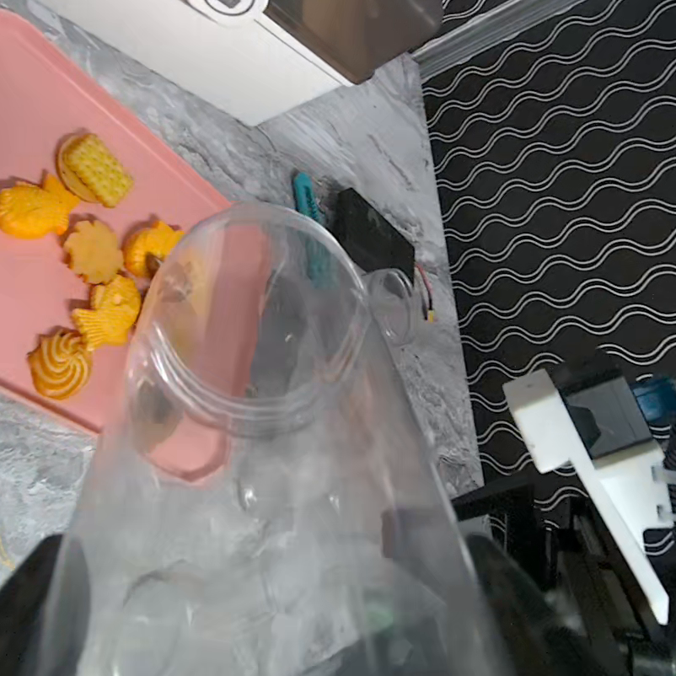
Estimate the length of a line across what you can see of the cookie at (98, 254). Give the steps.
Real size ≈ 4.4 cm
Edges: (68, 232), (120, 271)
Size in the image = √((120 - 68)² + (271 - 232)²) = 65 px
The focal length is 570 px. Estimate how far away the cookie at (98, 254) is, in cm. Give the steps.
Depth = focal length × real size / size in the image = 570 × 4.4 / 65 = 38.6 cm
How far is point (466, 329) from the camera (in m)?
0.884
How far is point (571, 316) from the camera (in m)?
0.785
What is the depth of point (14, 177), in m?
0.378
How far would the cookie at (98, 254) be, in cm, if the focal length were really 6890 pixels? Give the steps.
Depth = focal length × real size / size in the image = 6890 × 4.4 / 65 = 466.4 cm
